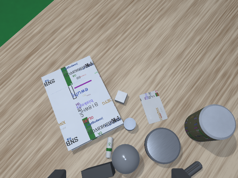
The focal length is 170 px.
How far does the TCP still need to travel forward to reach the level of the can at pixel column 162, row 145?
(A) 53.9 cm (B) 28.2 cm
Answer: B
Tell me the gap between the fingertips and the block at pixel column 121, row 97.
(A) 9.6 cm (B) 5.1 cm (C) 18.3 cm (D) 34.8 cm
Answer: D
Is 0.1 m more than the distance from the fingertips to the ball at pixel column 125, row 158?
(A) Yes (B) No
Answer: B
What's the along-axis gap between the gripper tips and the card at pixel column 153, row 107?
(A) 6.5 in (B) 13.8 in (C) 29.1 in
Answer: B
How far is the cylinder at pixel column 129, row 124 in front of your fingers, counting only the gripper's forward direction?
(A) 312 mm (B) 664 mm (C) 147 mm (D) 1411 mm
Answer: A
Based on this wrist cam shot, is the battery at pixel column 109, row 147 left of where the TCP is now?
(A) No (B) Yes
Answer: B
